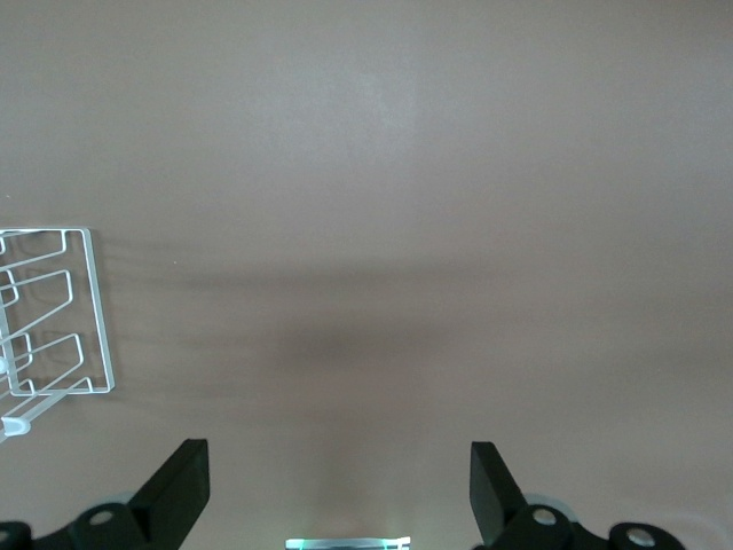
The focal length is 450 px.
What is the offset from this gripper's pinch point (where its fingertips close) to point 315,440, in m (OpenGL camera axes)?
(-0.070, -0.174, -0.487)

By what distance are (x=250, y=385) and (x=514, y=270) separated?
1.311ft

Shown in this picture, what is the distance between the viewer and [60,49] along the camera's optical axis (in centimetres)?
51.5

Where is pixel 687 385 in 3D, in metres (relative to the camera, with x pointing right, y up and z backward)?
(0.469, -0.156, -0.649)

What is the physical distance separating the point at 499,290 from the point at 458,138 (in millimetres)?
209

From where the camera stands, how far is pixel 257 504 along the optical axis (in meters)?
0.676

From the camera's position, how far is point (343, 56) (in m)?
0.526

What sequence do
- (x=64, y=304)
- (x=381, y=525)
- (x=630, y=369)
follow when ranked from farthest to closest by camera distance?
(x=381, y=525), (x=630, y=369), (x=64, y=304)

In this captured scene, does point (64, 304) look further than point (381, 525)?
No

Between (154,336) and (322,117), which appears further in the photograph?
(154,336)

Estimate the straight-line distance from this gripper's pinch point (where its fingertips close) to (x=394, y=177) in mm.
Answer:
444

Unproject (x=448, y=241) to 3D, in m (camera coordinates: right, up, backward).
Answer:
(0.103, 0.051, -0.585)

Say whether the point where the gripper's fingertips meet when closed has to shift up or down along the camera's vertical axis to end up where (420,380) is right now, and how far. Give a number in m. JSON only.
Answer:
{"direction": "down", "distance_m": 0.082}

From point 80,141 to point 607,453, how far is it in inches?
33.48

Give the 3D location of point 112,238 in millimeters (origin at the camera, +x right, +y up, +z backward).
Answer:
(-333, 53, -570)

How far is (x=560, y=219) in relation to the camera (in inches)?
22.93

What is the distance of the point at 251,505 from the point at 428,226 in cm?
50.0

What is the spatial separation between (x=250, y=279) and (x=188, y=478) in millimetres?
472

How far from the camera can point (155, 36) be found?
515 millimetres

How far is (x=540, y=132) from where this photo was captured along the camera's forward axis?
554 millimetres

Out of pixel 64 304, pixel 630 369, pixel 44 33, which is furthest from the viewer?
pixel 630 369

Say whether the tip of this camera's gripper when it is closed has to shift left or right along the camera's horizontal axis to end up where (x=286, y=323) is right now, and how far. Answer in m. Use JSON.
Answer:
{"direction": "left", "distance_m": 0.103}

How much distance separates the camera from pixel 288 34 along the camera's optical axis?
51.8cm

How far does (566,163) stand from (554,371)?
0.291 m

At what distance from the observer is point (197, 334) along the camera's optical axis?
1.986ft

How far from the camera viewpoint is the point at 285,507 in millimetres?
679

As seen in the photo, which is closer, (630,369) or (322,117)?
(322,117)
